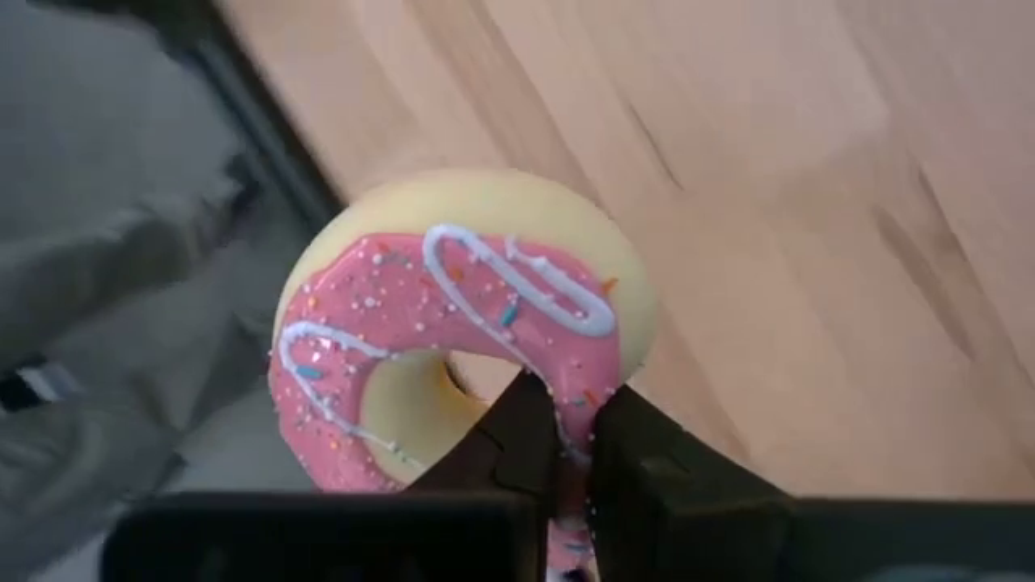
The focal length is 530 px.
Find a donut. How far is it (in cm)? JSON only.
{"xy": [473, 261], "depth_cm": 8.0}
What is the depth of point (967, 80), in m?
0.16
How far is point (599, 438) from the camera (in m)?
0.08
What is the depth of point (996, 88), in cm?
16.1
